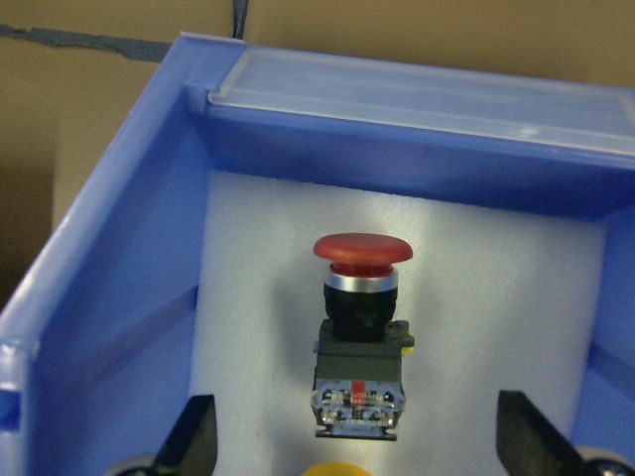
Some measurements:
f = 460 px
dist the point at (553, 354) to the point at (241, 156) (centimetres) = 16.0
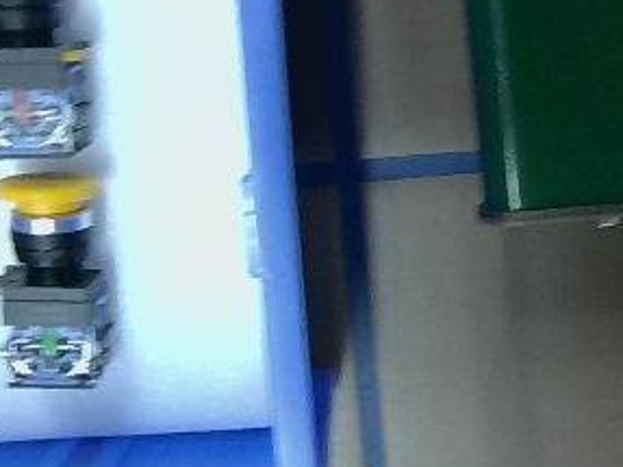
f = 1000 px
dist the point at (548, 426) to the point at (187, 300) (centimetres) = 16.4
